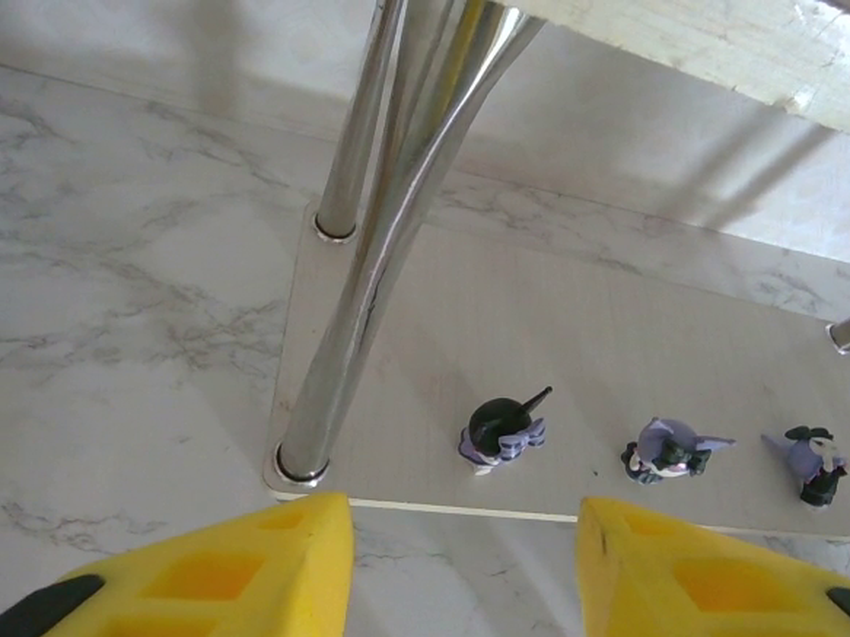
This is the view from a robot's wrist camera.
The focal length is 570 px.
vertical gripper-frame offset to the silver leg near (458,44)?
Up by 2.8 inches.
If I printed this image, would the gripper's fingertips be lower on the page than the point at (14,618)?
No.
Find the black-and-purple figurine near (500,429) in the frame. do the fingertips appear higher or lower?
Lower.
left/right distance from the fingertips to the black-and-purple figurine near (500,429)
Right by 0.6 inches.
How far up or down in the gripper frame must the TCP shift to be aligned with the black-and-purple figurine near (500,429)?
Down by 4.4 inches.
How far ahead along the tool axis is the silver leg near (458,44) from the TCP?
About 1.2 inches.
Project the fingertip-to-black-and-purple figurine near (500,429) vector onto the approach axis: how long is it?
About 6.7 inches.
